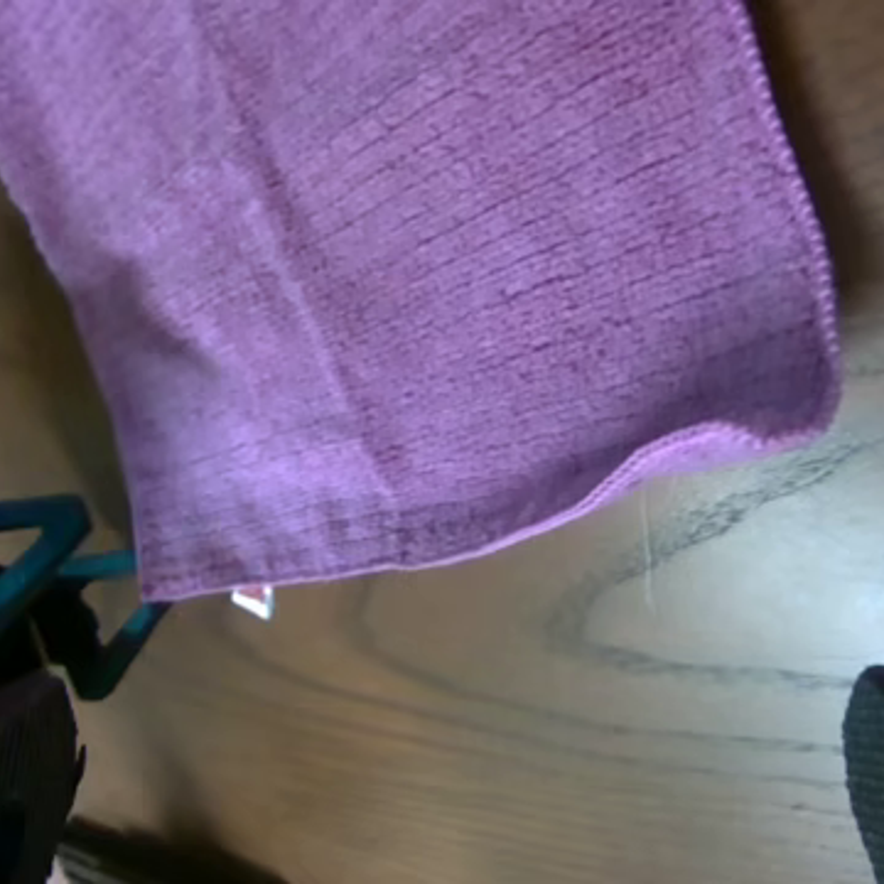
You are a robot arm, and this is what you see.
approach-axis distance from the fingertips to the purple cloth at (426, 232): 15 cm
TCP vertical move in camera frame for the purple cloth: up
